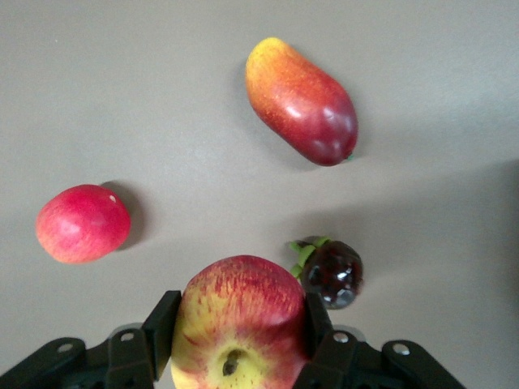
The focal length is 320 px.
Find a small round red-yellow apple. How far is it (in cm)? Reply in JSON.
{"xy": [240, 334], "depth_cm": 12.9}
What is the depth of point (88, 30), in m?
0.32
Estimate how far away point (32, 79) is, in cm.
33.1
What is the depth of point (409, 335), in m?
0.32
